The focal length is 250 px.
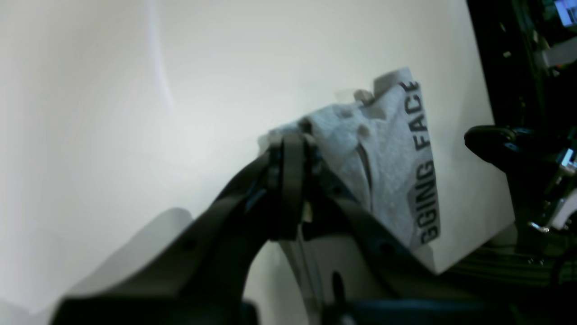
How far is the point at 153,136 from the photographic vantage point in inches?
7.17

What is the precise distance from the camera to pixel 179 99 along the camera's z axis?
19.8 centimetres

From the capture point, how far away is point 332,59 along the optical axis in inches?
12.41

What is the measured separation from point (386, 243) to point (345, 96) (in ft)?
0.894

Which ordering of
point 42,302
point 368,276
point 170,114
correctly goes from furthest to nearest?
point 170,114
point 42,302
point 368,276

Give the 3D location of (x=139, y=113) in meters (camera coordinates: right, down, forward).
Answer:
(-0.113, -0.038, 0.180)

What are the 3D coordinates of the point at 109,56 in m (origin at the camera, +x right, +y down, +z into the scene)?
(-0.133, -0.079, 0.176)

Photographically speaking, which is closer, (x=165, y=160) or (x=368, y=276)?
(x=368, y=276)

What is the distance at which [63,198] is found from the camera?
0.484ft

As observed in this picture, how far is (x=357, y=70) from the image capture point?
1.112 feet

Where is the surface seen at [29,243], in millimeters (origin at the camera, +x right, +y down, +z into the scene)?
(-150, 44, 136)

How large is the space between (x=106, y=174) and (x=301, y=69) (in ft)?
0.695

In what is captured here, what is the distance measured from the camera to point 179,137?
7.55 inches

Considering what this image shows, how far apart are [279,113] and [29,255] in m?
0.206

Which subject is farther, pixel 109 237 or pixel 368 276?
pixel 109 237

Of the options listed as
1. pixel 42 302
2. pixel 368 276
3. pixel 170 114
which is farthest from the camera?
pixel 170 114

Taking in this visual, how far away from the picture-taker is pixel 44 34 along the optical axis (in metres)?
0.157

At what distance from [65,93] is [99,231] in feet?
0.303

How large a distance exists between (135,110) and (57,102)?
0.043 m

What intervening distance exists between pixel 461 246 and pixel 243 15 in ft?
1.516

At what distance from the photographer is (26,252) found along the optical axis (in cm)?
13.4

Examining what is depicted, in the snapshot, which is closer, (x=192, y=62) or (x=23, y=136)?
(x=23, y=136)

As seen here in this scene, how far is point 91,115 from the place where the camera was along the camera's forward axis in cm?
16.3
